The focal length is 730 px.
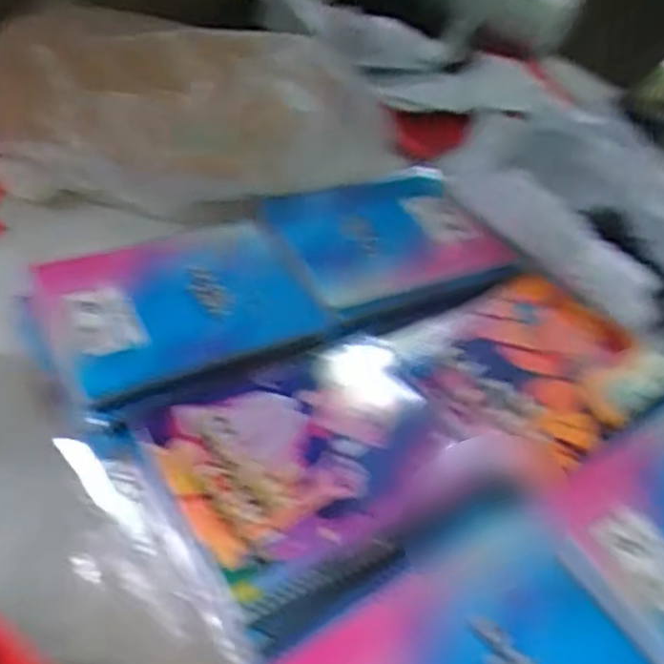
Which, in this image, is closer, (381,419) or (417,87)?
(381,419)

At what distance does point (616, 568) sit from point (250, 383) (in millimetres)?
273

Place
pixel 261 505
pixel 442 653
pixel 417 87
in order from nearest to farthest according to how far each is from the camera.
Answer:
pixel 442 653, pixel 261 505, pixel 417 87

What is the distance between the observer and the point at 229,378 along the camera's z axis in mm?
531

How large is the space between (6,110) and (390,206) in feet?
1.234

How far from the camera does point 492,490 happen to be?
0.489m

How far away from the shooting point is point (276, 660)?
0.412 m

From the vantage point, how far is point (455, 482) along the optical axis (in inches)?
19.34

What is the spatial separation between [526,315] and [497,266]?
64 mm

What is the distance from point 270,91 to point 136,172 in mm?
136

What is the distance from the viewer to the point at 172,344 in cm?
54.5

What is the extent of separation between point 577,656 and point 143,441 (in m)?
0.299

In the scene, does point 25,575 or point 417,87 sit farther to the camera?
point 417,87

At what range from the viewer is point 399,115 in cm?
81.3

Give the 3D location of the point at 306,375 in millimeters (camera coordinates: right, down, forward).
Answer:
(-19, 32, 541)

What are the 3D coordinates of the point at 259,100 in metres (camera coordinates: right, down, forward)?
(-0.062, -0.199, 0.632)

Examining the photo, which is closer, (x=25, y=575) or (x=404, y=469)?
(x=25, y=575)

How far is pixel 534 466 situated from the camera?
0.509 m

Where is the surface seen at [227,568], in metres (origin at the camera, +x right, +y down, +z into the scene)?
(-0.061, 0.139, 0.433)

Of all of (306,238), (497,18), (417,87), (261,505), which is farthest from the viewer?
(497,18)

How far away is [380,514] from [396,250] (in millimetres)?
281

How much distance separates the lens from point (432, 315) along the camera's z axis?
61.9 cm

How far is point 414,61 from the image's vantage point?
3.028 feet
